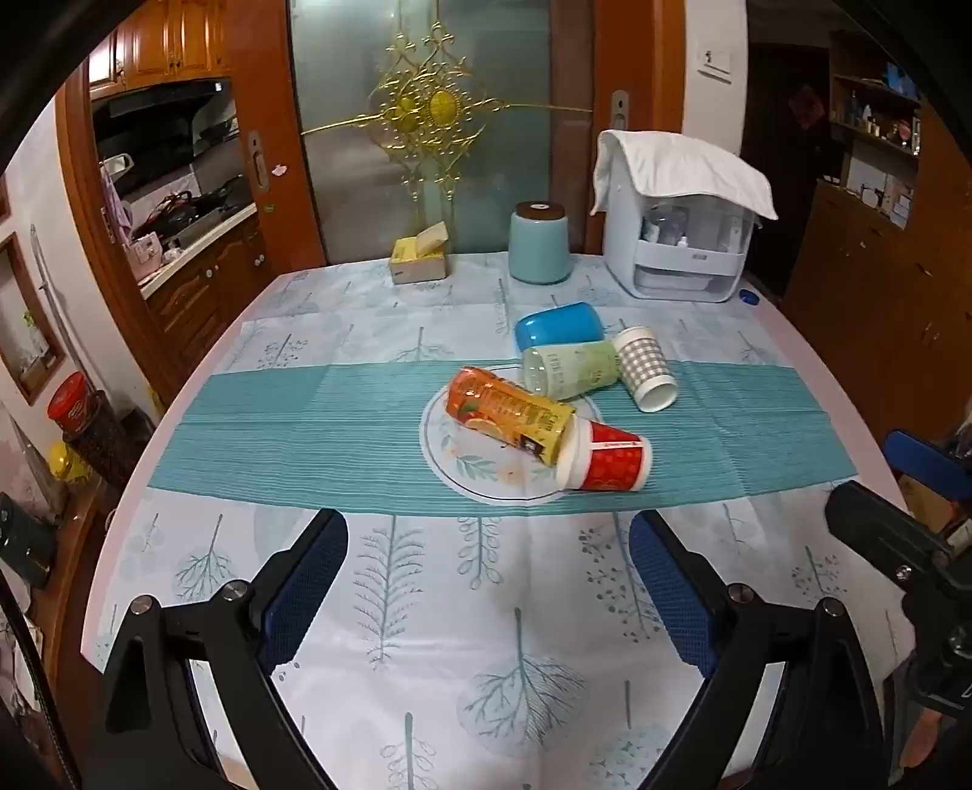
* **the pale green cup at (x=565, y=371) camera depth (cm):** 40
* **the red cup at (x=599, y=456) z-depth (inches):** 12
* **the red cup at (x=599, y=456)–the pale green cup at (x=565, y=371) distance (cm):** 12
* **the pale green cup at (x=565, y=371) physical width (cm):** 6
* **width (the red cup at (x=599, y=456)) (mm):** 59
